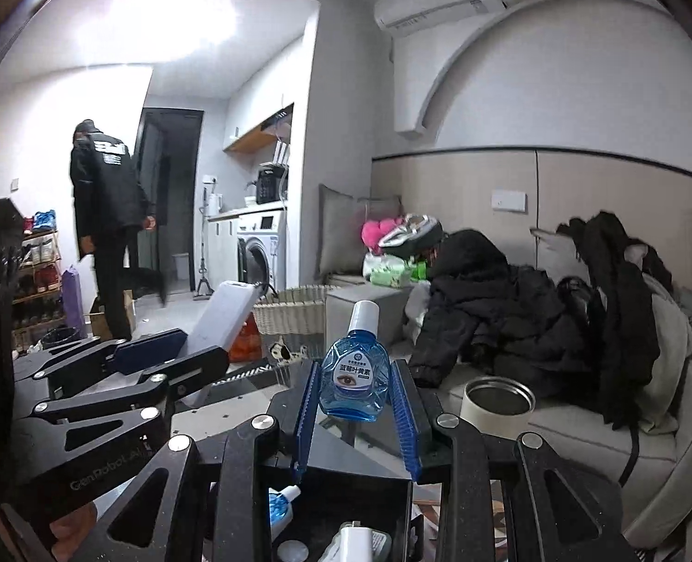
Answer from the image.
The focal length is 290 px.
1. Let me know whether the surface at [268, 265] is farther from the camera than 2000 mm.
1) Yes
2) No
2) No
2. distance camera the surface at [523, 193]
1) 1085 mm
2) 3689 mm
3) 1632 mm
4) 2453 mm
1) 1085 mm
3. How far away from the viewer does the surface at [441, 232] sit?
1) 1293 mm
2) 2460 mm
1) 1293 mm
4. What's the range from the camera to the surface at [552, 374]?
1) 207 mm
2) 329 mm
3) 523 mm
3) 523 mm
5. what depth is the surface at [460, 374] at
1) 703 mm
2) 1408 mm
1) 703 mm
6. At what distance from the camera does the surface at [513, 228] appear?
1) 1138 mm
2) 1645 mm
1) 1138 mm
